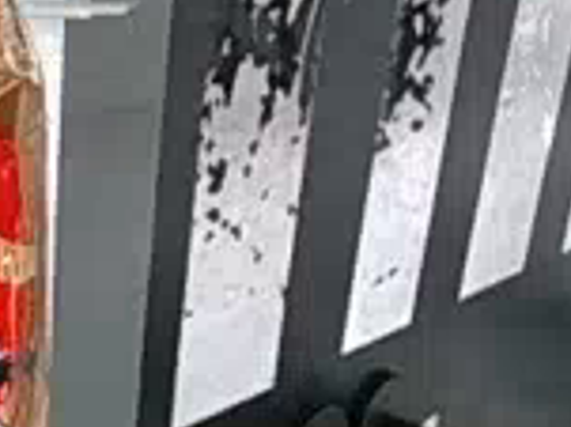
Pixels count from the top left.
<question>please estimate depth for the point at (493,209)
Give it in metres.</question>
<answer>3.16</answer>
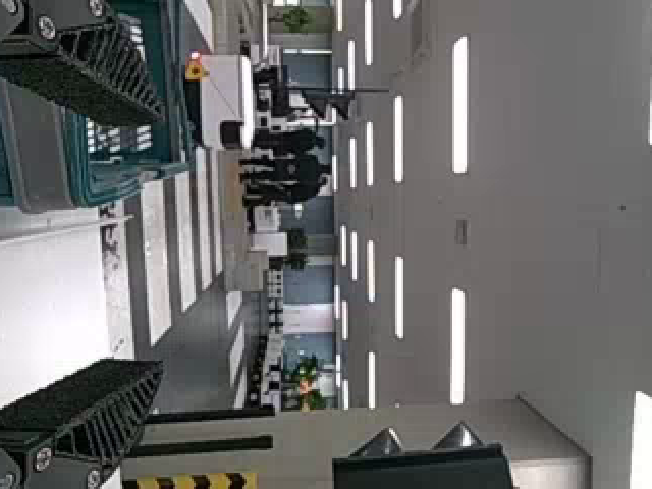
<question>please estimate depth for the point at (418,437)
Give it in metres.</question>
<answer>2.78</answer>
